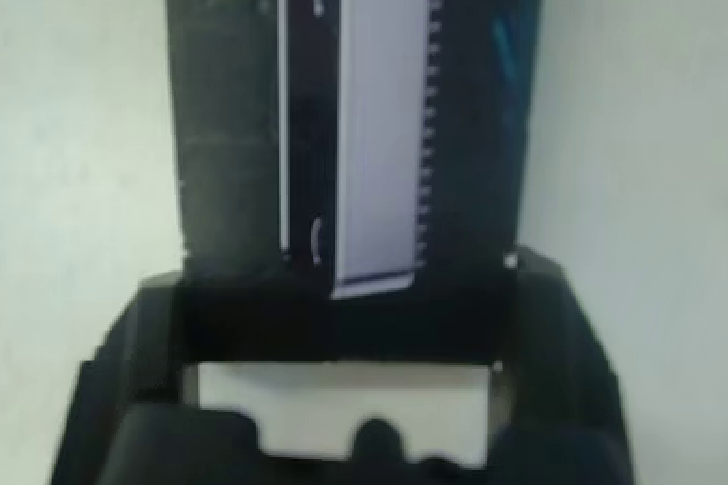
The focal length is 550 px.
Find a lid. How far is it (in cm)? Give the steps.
Pixel: (367, 73)
Opposite edges: (173, 85), (530, 85)
Size in the image = 530 − 173 = 357 px
True size ≈ 5.7 cm
Depth = focal length × true size ÷ size in the image = 550 × 5.7 ÷ 357 = 8.8 cm
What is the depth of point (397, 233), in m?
0.091
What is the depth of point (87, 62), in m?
0.136
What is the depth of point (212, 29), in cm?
8.7
